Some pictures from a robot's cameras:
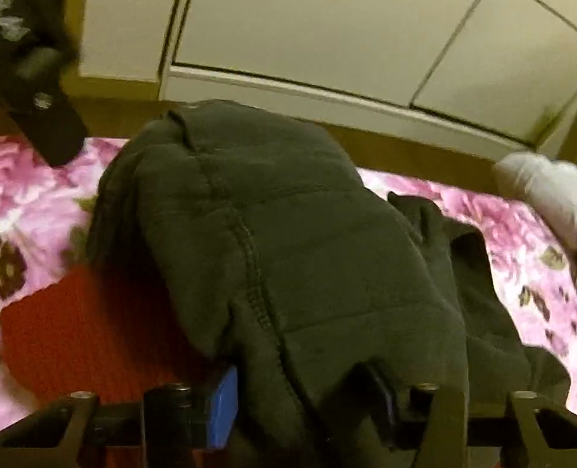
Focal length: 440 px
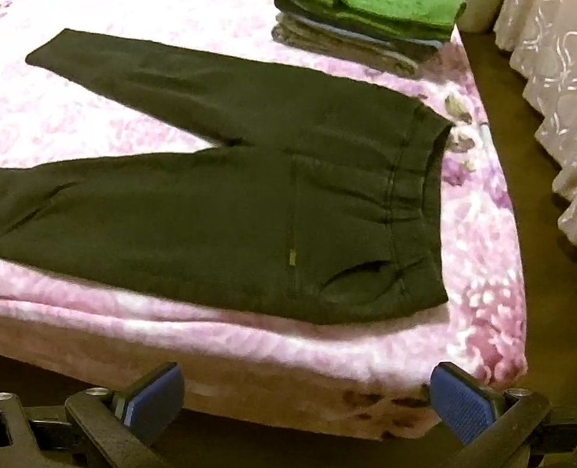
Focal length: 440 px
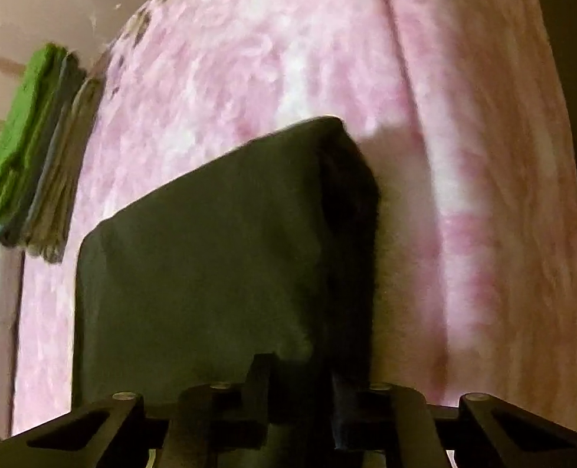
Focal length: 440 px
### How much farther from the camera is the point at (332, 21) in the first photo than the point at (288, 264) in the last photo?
105 cm.

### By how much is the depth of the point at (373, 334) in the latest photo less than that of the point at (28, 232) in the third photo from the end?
13 cm.

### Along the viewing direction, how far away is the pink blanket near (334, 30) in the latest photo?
25 cm.

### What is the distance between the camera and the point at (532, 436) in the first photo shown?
7 cm.

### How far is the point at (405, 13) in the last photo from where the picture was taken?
21 cm.

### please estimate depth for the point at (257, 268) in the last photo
17 cm.

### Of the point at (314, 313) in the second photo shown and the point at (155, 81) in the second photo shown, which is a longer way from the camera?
The point at (155, 81) in the second photo shown.

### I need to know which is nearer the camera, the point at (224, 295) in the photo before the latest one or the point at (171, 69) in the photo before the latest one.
The point at (224, 295) in the photo before the latest one.

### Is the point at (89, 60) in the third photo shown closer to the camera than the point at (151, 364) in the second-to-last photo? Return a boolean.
False

